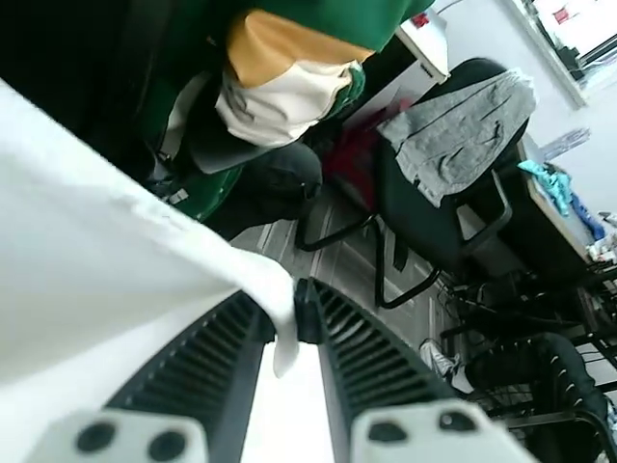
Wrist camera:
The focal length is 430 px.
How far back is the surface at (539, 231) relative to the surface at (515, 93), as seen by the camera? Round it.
about 1 ft

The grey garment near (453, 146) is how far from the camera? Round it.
about 6 ft

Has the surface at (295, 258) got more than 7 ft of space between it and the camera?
nope

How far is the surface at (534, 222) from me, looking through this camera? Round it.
about 6 ft

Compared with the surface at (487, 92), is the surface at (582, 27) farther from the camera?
yep

